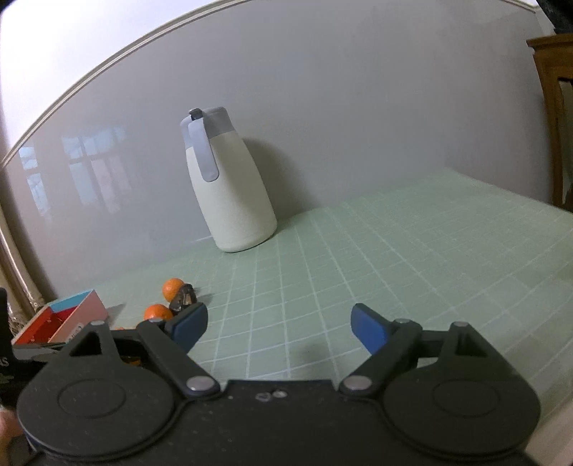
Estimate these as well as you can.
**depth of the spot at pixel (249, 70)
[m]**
About 0.479 metres from the camera.

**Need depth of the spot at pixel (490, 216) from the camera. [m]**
The spot at pixel (490, 216) sits about 0.289 metres away.

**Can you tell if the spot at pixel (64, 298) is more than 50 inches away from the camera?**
no

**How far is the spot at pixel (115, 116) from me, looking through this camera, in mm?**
502 millimetres, roughly.

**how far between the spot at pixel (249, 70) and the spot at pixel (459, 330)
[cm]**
About 58.7 centimetres apart.

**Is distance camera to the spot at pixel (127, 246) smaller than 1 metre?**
yes

